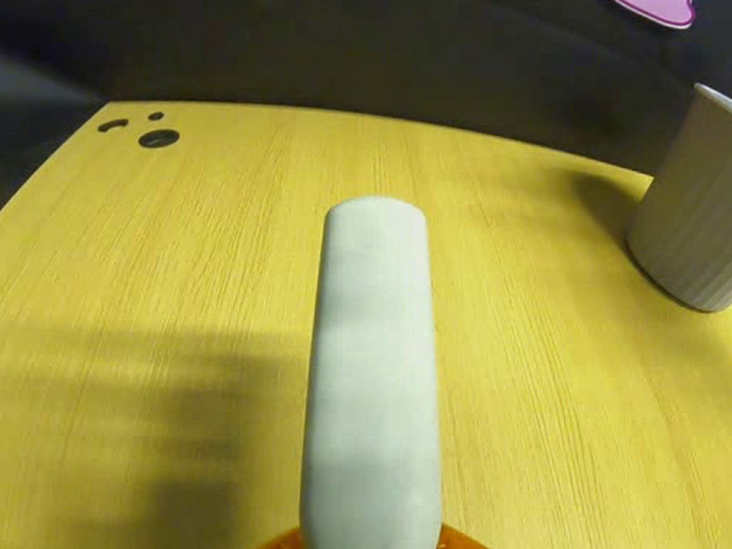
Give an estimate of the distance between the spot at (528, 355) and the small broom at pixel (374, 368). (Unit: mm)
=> 292 mm
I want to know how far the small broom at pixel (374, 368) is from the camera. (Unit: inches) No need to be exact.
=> 5 in
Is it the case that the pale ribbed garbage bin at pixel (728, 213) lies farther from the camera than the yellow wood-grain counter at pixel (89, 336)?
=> yes
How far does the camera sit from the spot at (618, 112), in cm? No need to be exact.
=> 61 cm
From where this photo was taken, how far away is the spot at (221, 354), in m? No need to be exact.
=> 0.33 m
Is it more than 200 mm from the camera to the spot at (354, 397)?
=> no
